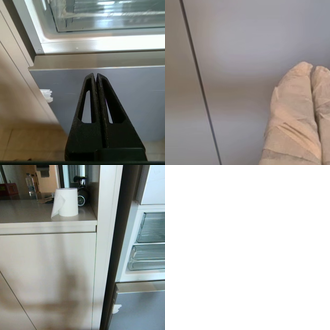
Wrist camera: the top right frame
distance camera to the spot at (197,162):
75 cm
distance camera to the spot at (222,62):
54 cm
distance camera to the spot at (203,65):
54 cm
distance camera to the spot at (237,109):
63 cm
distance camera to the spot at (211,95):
59 cm
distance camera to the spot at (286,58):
54 cm
